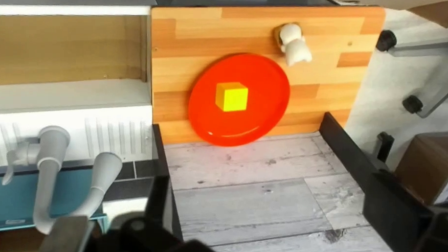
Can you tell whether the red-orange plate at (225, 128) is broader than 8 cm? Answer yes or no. yes
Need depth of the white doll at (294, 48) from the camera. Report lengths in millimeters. 604 mm
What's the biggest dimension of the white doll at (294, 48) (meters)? 0.07 m
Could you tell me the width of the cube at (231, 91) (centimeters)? 6 cm
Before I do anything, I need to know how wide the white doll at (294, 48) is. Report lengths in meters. 0.04 m
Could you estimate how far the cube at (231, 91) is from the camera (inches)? 24 in
